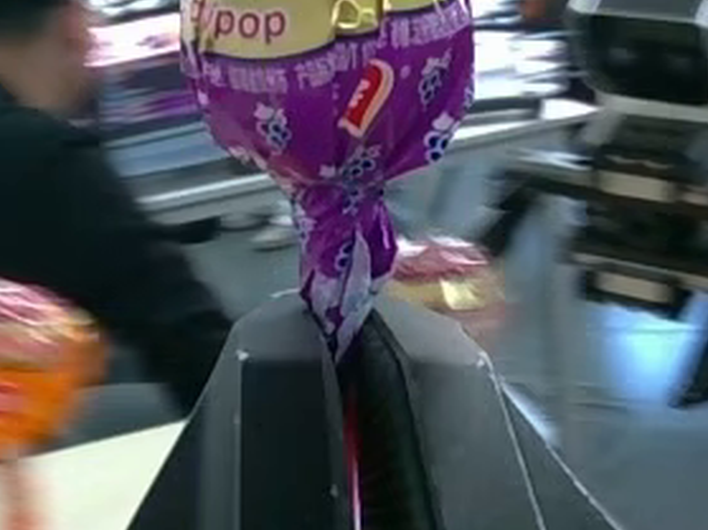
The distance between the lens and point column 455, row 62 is 9.2cm.
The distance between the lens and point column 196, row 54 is 9.3cm.
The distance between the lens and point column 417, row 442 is 7.2cm.
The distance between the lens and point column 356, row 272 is 9.1cm.
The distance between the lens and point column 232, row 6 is 9.0cm.
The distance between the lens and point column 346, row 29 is 8.7cm.
